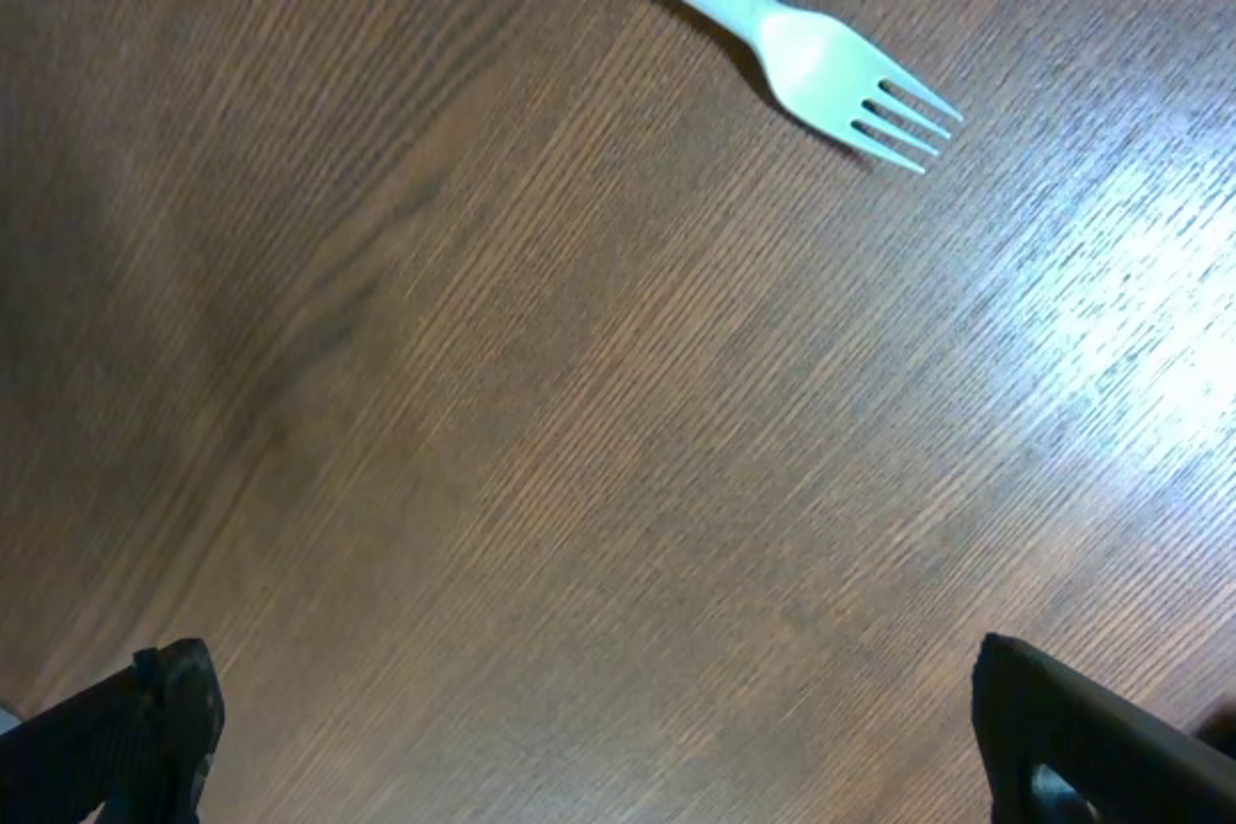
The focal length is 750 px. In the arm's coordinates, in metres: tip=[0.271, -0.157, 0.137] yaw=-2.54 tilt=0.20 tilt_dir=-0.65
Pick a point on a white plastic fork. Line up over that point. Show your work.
White plastic fork: pixel (829, 72)
Going straight down, the gripper lands at: (608, 410)
Gap right in the picture: about 0.061 m
Gap up in the picture: about 0.099 m
Picture right, in the arm's axes = (cos(yaw), sin(yaw)) = (cos(-2.54), sin(-2.54)) = (-0.824, -0.566)
Picture up, in the arm's axes = (-sin(yaw), cos(yaw)) = (0.566, -0.824)
Move = gap right * picture right + gap up * picture up = 0.061 * (-0.824, -0.566) + 0.099 * (0.566, -0.824) = (0.006, -0.116) m
New position = tip + move = (0.271, -0.157) + (0.006, -0.116) = (0.277, -0.273) m
Distance to move = sqrt(0.006^2 + (-0.116)^2) = 0.116 m
Lined up to begin with (within 0.02 m)? 0.116 >= 0.02, so no
